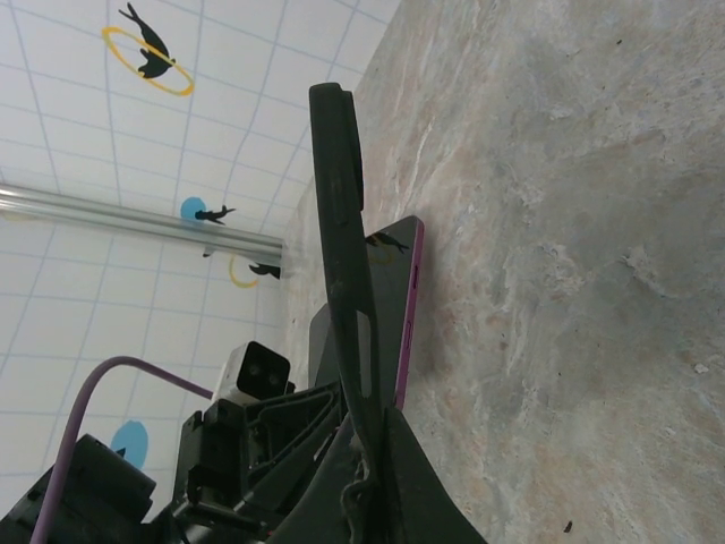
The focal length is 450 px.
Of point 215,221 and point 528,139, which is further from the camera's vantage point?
point 215,221

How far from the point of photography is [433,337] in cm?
28.2

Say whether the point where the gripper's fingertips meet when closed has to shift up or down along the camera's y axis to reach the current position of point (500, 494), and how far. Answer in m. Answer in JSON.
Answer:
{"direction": "down", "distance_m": 0.069}

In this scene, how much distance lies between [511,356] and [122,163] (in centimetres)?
67.0

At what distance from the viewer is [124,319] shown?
711 mm

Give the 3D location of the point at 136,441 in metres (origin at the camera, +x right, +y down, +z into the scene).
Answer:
(-0.337, 0.247, 0.643)

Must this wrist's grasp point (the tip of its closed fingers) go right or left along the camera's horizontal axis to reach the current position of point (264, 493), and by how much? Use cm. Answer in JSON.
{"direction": "left", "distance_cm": 5.6}

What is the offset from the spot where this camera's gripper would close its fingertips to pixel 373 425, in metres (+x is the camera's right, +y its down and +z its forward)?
(-0.001, -0.007, -0.016)

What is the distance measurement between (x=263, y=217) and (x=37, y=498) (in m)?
0.594

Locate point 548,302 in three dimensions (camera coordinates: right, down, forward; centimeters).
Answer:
(8.2, 1.3, 19.8)

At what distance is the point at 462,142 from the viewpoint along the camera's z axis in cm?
28.9

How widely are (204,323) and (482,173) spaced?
2.055 ft

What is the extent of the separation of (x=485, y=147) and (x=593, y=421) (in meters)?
0.164

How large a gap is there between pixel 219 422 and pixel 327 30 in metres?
0.431

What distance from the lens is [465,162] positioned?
28.2 cm

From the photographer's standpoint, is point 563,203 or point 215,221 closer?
point 563,203

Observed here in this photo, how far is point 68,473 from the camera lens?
0.266 m

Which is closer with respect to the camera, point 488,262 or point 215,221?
point 488,262

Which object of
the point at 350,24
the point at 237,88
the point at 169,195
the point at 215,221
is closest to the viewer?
the point at 350,24

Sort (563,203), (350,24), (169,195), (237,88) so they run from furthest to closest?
(169,195) → (237,88) → (350,24) → (563,203)

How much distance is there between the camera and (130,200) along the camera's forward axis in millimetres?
747

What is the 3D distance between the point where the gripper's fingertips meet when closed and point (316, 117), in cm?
8.2

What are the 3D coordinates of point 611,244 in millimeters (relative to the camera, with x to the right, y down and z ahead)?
(96, -11, 173)

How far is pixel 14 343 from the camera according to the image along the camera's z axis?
0.635 meters

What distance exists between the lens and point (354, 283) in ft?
0.311

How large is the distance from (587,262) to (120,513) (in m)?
0.300

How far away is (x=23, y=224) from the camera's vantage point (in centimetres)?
71.0
